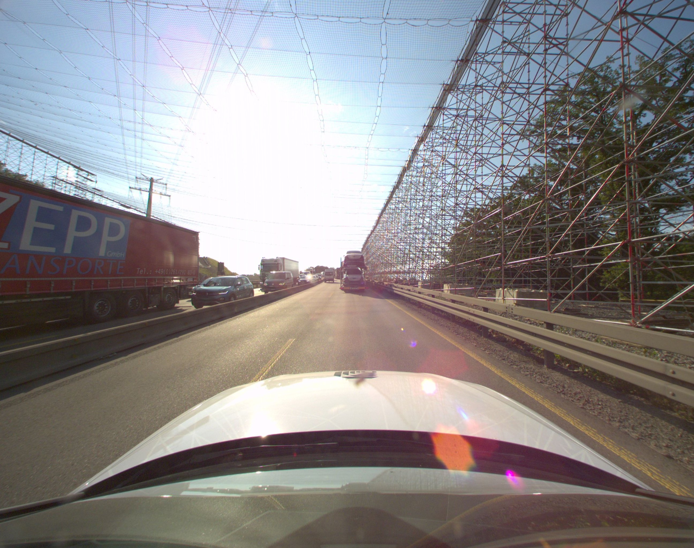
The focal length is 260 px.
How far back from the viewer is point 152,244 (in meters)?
11.1

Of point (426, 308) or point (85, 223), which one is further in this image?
point (426, 308)

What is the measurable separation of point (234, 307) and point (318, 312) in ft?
11.4

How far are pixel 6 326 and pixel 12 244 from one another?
199cm

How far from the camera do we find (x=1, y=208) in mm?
6247

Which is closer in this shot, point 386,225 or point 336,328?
point 336,328

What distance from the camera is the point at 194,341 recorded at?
243 inches

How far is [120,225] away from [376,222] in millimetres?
65448

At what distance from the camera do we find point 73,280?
309 inches

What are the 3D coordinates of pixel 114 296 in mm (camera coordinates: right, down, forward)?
(-8895, 882, 9745)

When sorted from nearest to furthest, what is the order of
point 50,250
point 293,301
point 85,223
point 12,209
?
point 12,209 < point 50,250 < point 85,223 < point 293,301

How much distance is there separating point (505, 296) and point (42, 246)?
17027 mm

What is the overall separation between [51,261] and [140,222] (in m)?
3.61

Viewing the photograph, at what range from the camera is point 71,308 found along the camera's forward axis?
7605 mm

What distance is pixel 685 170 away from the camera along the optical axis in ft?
19.3

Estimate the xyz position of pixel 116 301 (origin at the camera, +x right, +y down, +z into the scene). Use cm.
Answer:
(-863, 107, 954)

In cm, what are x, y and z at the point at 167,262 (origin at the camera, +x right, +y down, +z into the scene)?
(-854, -48, 1204)

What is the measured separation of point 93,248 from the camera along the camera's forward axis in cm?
848

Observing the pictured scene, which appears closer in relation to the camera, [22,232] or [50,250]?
[22,232]

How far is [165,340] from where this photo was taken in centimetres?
628

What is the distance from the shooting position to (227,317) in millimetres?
9625

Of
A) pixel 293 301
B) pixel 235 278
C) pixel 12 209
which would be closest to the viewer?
pixel 12 209

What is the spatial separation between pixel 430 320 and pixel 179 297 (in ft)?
39.5
